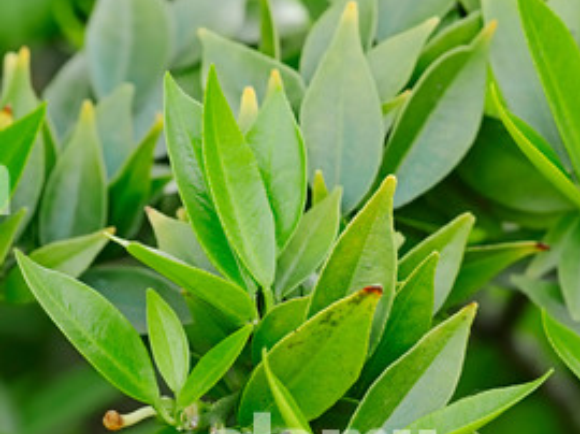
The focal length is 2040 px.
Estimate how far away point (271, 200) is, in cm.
36.9
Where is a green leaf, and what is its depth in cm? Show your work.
Pixel: (237, 185)
Edge pixels: (211, 69), (267, 286)
Apparent size = sqrt((267 - 211)**2 + (286 - 69)**2) = 224 px
Physical size ~ 3.9 cm
Distance from the camera = focal length * physical size / apparent size = 2040 * 3.9 / 224 = 35.5 cm
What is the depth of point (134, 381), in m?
0.360
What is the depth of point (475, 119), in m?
0.406
